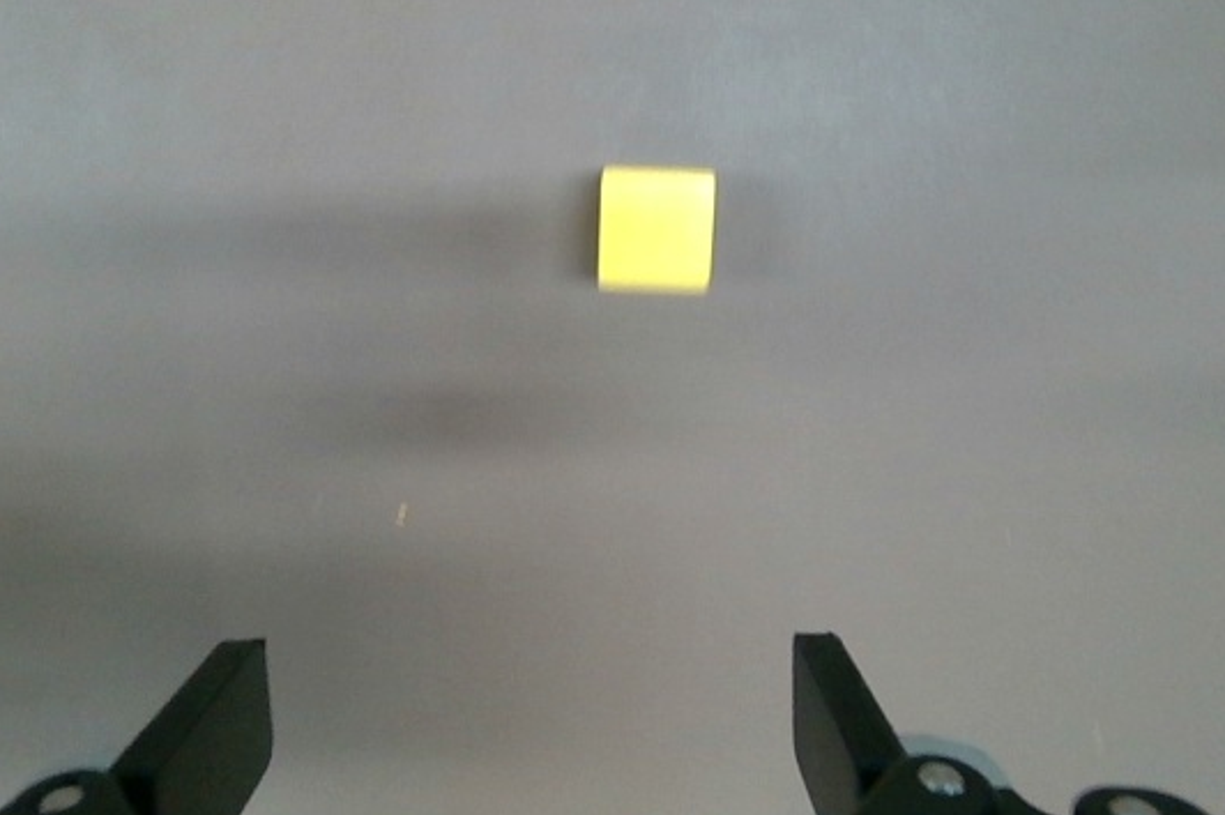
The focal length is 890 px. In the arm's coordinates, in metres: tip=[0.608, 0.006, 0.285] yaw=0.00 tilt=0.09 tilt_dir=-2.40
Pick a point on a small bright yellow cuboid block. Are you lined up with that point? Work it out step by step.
Small bright yellow cuboid block: pixel (655, 208)
Spot straight below the gripper: (601, 346)
Gap right in the picture ≈ 0.026 m
Gap up in the picture ≈ 0.071 m
Picture right, in the arm's axes = (cos(yaw), sin(yaw)) = (cos(0.00), sin(0.00)) = (1.000, 0.000)
Picture up, in the arm's axes = (-sin(yaw), cos(yaw)) = (0.000, 1.000)
Move = gap right × picture right + gap up × picture up = 0.026 × (1.000, 0.000) + 0.071 × (0.000, 1.000) = (0.026, 0.071) m
Goal = tip + move = (0.608, 0.006) + (0.026, 0.071) = (0.634, 0.077) m
Distance to move = √(0.026² + 0.071²) = 0.076 m
Lined up (within 0.02 m)? 0.076 ≥ 0.02, so no
